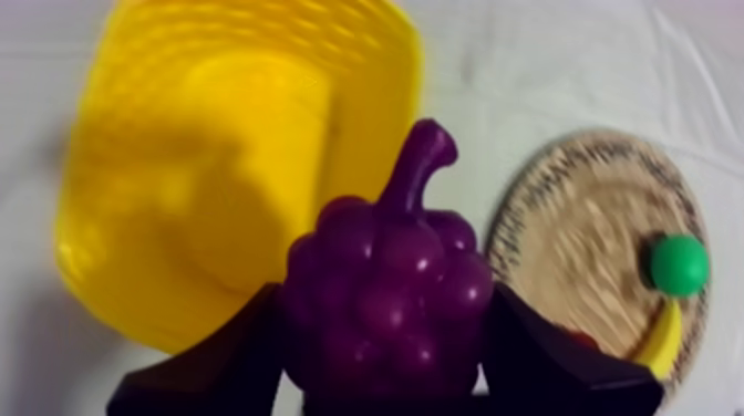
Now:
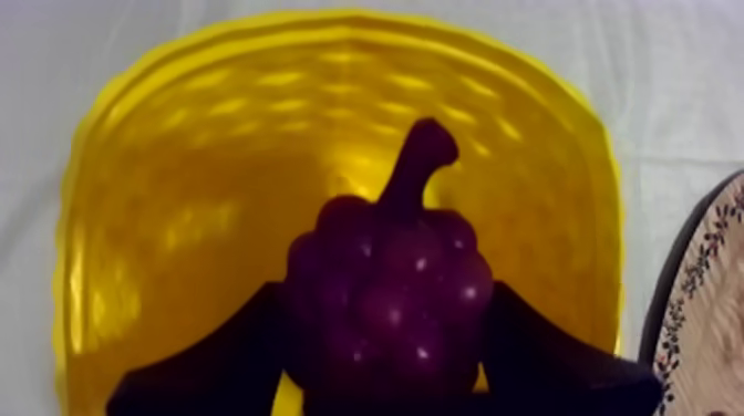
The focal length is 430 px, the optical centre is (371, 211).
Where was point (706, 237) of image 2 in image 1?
[550, 167]
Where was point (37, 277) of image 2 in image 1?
[37, 122]
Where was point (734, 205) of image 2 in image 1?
[583, 151]
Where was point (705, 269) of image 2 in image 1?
[546, 192]
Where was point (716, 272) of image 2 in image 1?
[560, 199]
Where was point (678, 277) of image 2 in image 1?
[518, 189]
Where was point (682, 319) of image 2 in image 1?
[522, 225]
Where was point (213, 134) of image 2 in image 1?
[193, 26]
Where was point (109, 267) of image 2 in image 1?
[115, 83]
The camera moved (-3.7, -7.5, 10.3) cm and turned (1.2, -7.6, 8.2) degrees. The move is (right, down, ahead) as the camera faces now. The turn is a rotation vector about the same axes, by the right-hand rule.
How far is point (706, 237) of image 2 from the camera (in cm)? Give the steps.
Match in image 1: (550, 167)
Lens distortion: too large to triangulate
Estimated depth ≈ 23.4 cm
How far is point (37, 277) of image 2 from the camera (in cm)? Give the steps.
Match in image 1: (37, 122)
Lens distortion: too large to triangulate
Estimated depth ≈ 21.7 cm
